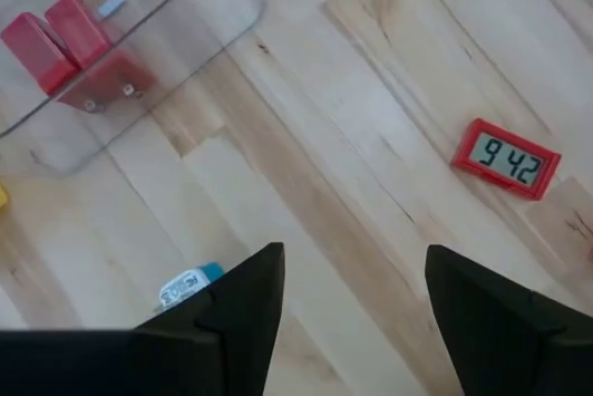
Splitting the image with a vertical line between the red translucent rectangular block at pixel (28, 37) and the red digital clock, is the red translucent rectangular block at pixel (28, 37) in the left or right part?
left
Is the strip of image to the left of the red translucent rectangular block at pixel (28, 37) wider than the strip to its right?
no
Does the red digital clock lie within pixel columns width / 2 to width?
yes
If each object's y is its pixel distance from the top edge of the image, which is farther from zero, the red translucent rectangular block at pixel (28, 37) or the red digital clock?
the red digital clock
